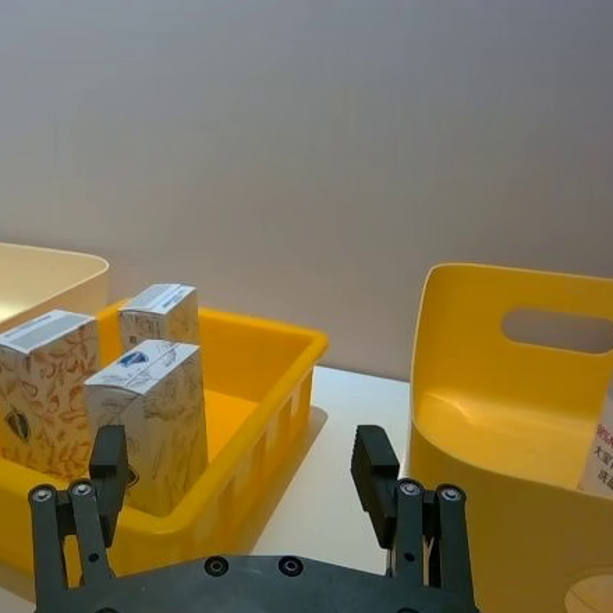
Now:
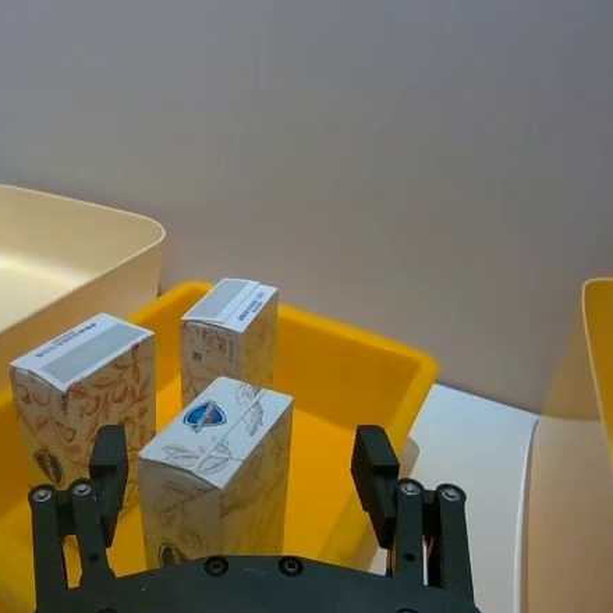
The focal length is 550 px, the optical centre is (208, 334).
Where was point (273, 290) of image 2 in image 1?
[191, 288]
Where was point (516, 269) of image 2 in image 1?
[389, 267]
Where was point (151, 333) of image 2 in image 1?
[93, 318]
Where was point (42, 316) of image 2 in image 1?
[7, 326]
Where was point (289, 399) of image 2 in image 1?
[196, 347]
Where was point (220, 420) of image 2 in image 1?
[144, 359]
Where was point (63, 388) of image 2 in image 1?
[26, 351]
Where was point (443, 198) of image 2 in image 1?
[326, 216]
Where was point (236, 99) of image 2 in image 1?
[158, 153]
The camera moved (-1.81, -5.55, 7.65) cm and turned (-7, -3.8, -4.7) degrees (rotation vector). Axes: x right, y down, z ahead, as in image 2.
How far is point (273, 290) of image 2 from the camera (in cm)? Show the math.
Same point in image 1: (191, 288)
Lens distortion: small
Without the rotation = (191, 288) rotated by (7, 3.8, 4.7) degrees = (234, 220)
Shift in y = 220 − 290 = -70 px
Pixels from centre = 220 − 334 = -114 px
Depth = (focal length × move down − pixels from centre × move ahead) / shift = (550 × (-5.55) − (-114) × 7.65) / (-70) = (-3052.5 − (-872.1)) / (-70) = -2180.4 / (-70) = 31.1 cm
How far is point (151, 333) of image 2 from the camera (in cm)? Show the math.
Same point in image 1: (93, 318)
Lens distortion: small
Without the rotation = (93, 318) rotated by (7, 3.8, 4.7) degrees = (134, 243)
Shift in y = 243 − 333 = -90 px
Pixels from centre = 243 − 334 = -91 px
Depth = (focal length × move down − pixels from centre × move ahead) / shift = (550 × (-5.55) − (-91) × 7.65) / (-90) = (-3052.5 − (-696.15)) / (-90) = -2356.35 / (-90) = 26.2 cm
